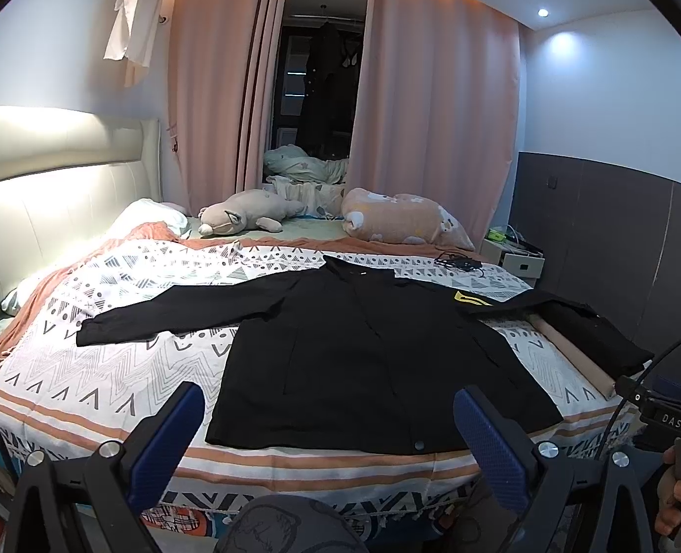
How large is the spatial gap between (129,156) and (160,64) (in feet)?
2.401

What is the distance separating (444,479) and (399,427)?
10.2 centimetres

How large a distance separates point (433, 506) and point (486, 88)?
88.56 inches

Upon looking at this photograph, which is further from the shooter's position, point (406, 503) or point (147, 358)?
point (147, 358)

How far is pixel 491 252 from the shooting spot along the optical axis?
1783mm

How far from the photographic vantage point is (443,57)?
1534 millimetres

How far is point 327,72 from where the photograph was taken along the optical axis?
6.354 feet

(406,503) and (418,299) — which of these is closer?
(406,503)

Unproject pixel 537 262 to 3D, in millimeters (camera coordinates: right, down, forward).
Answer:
(1314, -114, 1724)

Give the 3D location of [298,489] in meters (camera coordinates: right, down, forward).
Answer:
(-0.047, 0.251, 0.292)

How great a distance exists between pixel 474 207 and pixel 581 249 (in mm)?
790

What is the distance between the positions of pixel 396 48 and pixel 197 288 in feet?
5.888

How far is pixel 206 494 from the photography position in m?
0.275

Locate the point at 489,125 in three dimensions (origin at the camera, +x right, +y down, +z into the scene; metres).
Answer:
(1.035, -1.058, 1.740)

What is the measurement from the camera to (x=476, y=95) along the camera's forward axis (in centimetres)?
164.3

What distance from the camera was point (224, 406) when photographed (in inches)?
14.31

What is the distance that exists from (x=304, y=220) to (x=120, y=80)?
1427mm

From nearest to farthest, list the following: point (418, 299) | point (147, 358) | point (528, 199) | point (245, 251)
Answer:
point (147, 358), point (418, 299), point (245, 251), point (528, 199)

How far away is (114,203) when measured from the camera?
1.124 metres

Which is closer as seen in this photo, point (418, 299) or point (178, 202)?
point (418, 299)

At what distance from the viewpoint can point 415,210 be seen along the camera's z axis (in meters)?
1.411

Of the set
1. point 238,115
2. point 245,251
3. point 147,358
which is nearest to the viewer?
point 147,358

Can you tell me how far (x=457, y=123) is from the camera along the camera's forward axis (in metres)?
1.696
